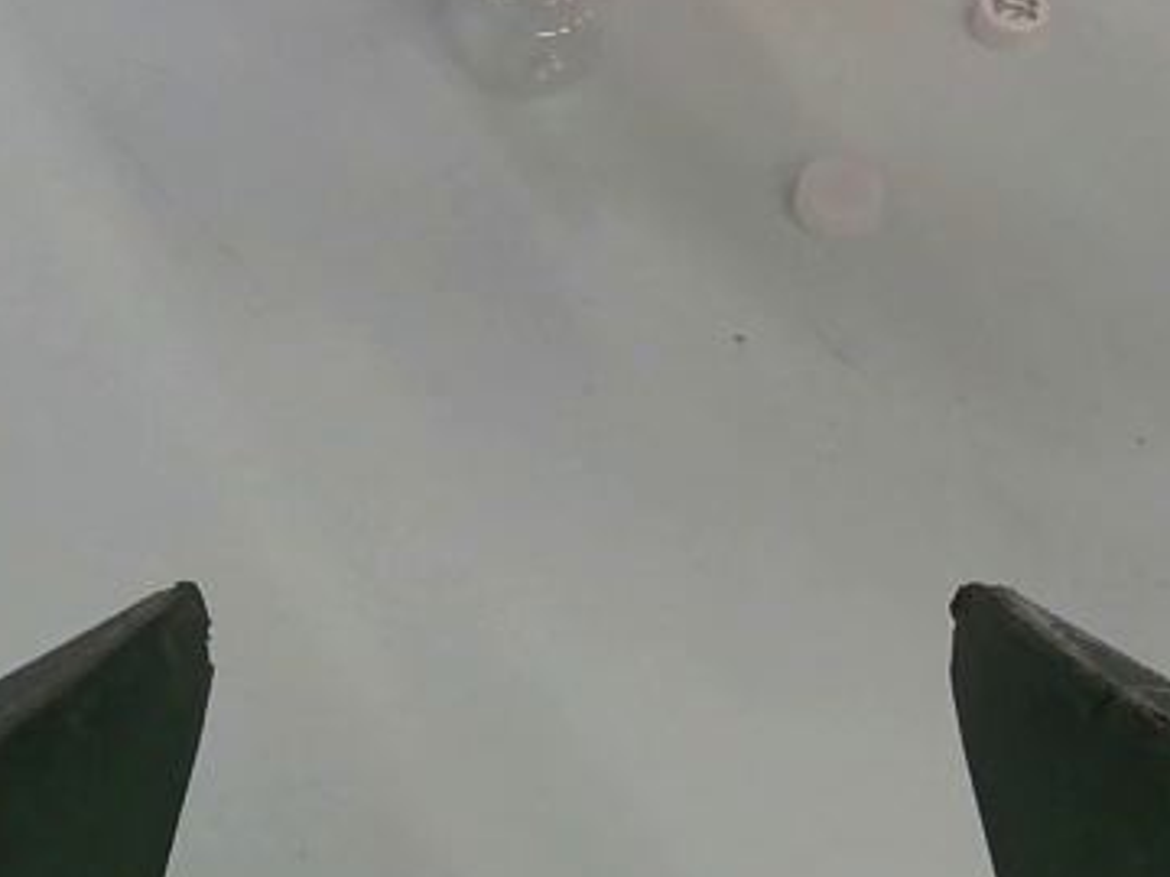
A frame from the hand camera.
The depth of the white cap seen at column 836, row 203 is 48.6 cm.
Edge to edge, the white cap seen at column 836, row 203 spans 3.5 cm.
